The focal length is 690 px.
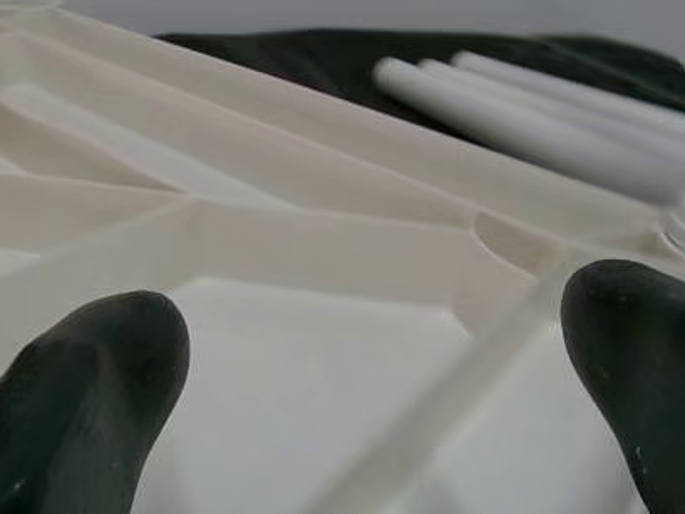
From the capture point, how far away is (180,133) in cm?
35.9

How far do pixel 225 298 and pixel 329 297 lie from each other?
3.6 cm

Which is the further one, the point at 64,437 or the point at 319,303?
the point at 319,303

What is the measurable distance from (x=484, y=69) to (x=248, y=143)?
217mm

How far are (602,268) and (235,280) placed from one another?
0.169 m

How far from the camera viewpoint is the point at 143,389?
0.292 ft

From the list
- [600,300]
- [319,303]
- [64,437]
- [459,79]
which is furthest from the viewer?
[459,79]

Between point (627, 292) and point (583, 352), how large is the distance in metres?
0.014

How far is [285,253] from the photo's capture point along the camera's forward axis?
0.806 ft

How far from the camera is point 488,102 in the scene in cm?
42.8

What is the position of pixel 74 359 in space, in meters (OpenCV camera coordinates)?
(-0.029, 0.011, 0.074)

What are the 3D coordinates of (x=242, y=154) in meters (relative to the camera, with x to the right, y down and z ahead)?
(-0.050, -0.051, 0.337)

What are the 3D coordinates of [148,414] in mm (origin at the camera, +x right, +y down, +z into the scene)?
(-26, 21, 92)

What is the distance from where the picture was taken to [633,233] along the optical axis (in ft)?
0.807

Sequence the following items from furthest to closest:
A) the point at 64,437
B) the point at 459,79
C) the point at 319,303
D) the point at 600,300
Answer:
the point at 459,79
the point at 319,303
the point at 600,300
the point at 64,437

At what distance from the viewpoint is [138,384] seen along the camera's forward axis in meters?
0.088

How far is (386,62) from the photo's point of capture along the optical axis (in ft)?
1.591

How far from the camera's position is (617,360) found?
0.091 meters

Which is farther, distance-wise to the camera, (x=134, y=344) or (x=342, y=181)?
(x=342, y=181)

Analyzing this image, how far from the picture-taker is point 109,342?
0.082m

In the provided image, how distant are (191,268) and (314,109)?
0.132 metres

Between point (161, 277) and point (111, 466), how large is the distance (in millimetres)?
162

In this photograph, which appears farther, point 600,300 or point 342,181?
point 342,181
